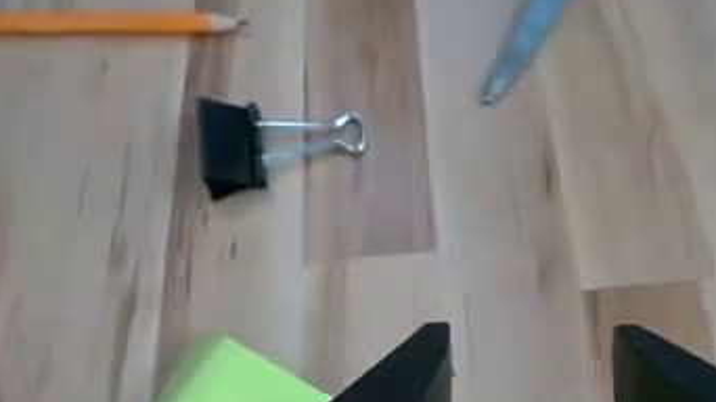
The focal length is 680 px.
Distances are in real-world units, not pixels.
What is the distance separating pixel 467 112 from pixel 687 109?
80 mm

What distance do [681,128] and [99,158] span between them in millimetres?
206

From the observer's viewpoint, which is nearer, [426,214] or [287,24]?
[426,214]

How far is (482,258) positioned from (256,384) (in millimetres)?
78

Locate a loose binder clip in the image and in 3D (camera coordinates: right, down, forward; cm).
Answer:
[271, 141], at (-2.9, -2.1, 24.9)

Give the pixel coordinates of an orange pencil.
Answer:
(13, 24)

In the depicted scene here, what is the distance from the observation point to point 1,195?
25.3 centimetres

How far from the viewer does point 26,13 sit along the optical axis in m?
0.293

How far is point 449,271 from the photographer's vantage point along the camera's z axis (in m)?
0.215

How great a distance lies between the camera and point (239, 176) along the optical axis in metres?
0.233

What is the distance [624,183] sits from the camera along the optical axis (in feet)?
0.727

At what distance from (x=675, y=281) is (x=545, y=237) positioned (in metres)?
0.044

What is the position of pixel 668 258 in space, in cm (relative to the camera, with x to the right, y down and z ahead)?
(10.0, 1.8, 20.6)

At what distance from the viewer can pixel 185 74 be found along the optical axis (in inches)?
10.62

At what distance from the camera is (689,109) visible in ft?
0.761

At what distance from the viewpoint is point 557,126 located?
236 mm

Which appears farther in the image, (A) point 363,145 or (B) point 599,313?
(A) point 363,145

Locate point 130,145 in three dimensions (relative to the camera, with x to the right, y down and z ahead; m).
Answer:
(-0.078, -0.019, 0.257)

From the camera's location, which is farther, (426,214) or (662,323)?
(426,214)
